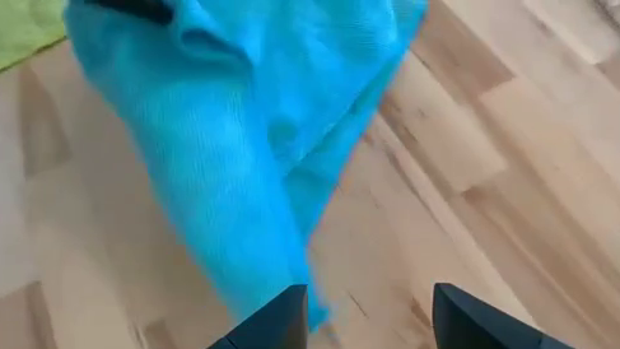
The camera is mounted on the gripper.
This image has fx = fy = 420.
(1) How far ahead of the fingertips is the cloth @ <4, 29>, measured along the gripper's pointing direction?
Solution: Approx. 240 mm.
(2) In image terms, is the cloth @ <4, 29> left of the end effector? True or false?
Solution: True.
